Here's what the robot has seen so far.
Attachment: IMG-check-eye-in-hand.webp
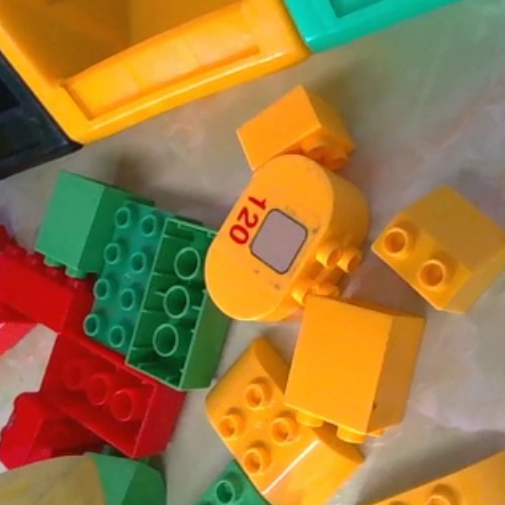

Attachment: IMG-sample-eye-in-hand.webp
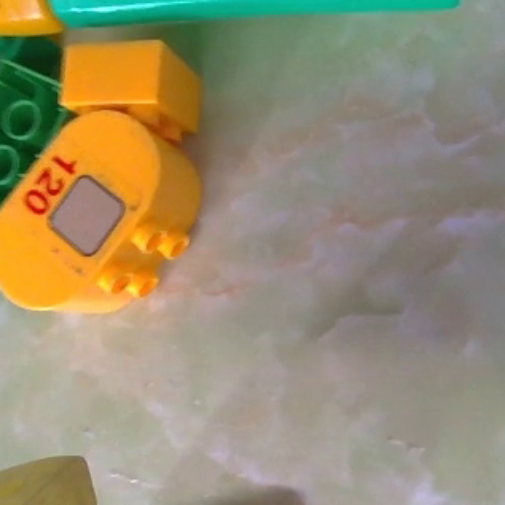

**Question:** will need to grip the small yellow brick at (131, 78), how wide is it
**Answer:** It measures about 2.2 cm.

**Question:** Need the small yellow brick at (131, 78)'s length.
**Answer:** That's around 4.2 cm.

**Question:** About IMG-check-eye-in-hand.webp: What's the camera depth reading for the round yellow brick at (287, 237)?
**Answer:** I'd say 21.7 cm.

